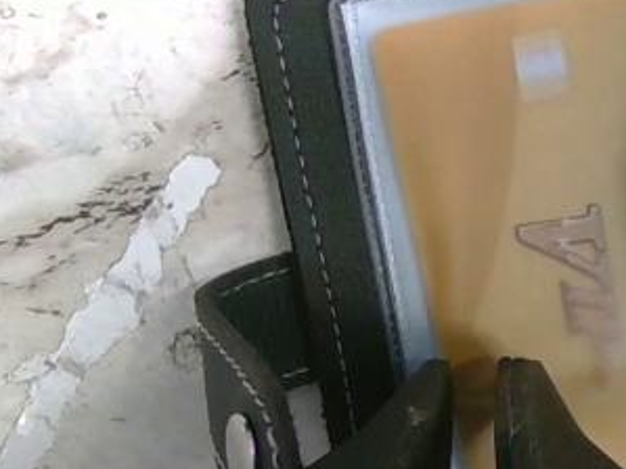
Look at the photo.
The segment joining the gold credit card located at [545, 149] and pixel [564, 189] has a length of 0.7 cm.
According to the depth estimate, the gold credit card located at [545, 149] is 14.4 cm from the camera.
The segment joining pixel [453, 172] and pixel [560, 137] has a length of 1.9 cm.
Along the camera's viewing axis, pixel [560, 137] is 14.4 cm out.
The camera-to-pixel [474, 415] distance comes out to 14.9 cm.
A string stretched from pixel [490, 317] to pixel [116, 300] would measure 5.7 cm.
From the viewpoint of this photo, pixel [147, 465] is 14.8 cm away.
